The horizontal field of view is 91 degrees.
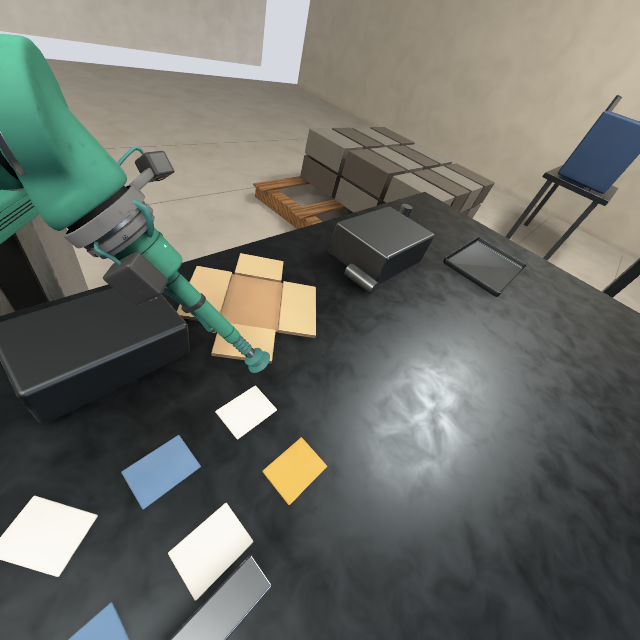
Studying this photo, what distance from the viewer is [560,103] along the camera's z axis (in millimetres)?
4100

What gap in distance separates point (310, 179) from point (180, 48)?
562.1 centimetres

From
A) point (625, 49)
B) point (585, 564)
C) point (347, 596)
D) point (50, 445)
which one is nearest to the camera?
point (347, 596)

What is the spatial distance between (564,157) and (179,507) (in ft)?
18.939

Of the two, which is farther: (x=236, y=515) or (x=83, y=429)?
(x=83, y=429)

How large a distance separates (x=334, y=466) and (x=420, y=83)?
636.4 centimetres

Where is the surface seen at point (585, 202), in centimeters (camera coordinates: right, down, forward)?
(364.2, -161.2, 431.1)

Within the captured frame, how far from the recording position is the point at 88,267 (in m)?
1.784

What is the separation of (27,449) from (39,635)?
0.203 metres

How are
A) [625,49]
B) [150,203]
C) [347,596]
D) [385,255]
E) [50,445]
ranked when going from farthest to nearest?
[625,49]
[150,203]
[385,255]
[50,445]
[347,596]

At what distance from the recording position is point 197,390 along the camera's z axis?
521 millimetres

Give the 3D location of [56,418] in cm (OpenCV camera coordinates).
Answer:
(-37.1, 13.9, 44.2)

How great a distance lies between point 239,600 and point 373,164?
2644 mm

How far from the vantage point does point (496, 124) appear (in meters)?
4.642

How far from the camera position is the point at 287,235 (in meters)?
0.918

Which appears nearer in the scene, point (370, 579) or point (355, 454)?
point (370, 579)

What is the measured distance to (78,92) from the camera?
355.4cm

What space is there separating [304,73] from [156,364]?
25.835ft

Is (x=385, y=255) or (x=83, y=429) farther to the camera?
(x=385, y=255)

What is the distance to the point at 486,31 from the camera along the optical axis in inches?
169.91

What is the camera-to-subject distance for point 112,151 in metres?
2.791

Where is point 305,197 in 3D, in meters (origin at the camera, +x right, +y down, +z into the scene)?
(-0.142, -1.199, 3.076)

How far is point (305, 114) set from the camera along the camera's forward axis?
5.261 metres
